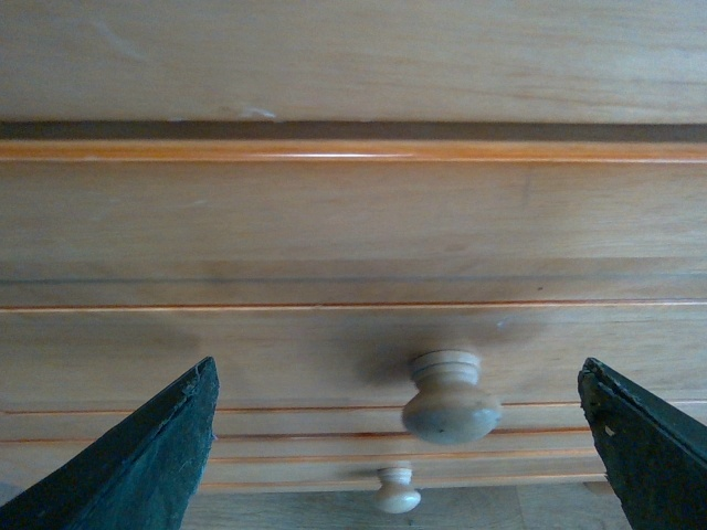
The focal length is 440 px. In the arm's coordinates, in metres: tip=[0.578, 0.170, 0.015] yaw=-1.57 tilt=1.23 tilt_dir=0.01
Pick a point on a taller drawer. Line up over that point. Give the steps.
Taller drawer: at (331, 330)
Where the gripper would land: (388, 369)
Offset right in the image ≈ -0.013 m
Offset up in the image ≈ 0.006 m
Image right, in the arm's axes = (cos(yaw), sin(yaw)) = (cos(-1.57), sin(-1.57)) = (0.001, -1.000)
Image up, in the arm's axes = (-sin(yaw), cos(yaw)) = (1.000, 0.001)
Move = offset right × image right + offset up × image up = -0.013 × (0.001, -1.000) + 0.006 × (1.000, 0.001) = (0.006, 0.013) m
New position = tip + move = (0.578, 0.170) + (0.006, 0.013) = (0.584, 0.183) m
Distance to move = √(0.006² + 0.013²) = 0.014 m
Lined up before the move (within 0.02 m)? 0.014 < 0.02, so yes
